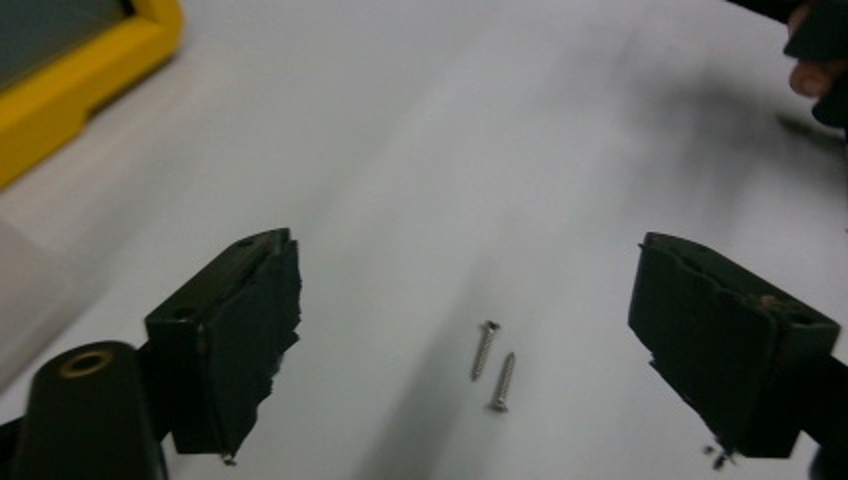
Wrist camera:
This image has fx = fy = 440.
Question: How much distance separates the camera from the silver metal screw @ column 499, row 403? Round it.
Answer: 17 cm

